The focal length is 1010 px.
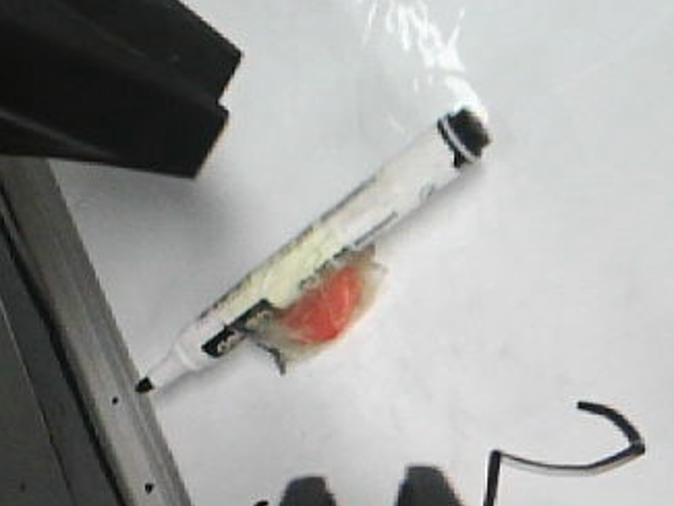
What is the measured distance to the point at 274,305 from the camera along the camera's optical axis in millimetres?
302

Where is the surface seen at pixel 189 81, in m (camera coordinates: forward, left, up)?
(0.231, 0.033, 0.038)

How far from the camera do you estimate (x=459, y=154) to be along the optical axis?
0.905ft

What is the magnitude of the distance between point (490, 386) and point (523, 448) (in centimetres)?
2.0

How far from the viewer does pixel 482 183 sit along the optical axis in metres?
0.298

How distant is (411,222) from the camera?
308 mm

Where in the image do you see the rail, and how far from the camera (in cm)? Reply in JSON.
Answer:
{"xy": [98, 399], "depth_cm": 35.1}

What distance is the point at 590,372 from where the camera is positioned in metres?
0.273

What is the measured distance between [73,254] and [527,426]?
18.3cm

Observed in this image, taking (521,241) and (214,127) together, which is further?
(521,241)

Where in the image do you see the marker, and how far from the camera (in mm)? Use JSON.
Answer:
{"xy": [326, 241], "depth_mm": 293}

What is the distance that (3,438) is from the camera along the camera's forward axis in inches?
49.28

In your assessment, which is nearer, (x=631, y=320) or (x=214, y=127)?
(x=214, y=127)

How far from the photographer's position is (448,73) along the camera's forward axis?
0.310 m

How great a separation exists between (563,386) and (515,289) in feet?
0.101

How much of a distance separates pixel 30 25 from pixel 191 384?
0.519ft

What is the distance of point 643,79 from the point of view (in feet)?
0.914

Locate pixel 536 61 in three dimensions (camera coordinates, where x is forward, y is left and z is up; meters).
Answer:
(0.296, -0.058, 0.056)

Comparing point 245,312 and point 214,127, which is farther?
point 245,312
